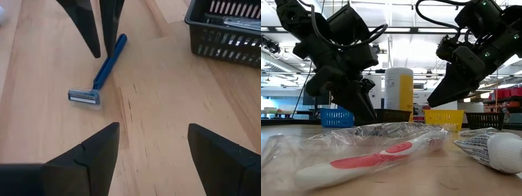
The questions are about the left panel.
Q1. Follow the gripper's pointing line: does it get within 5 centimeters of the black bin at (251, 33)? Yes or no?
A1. no

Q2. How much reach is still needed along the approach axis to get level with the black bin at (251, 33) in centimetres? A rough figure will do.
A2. 8

